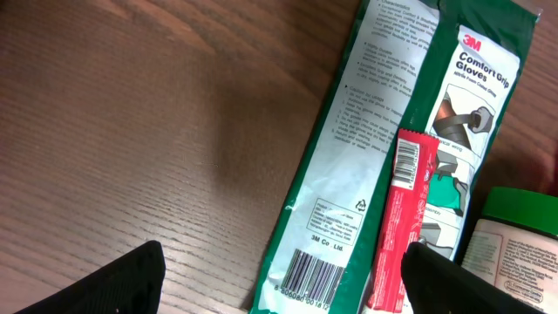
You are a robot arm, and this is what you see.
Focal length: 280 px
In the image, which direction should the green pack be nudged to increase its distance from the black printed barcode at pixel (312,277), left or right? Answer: right
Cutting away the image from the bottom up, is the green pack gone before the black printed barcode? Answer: no
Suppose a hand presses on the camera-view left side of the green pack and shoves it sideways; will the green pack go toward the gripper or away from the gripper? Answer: away from the gripper
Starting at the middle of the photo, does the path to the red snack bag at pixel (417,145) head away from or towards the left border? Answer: away from
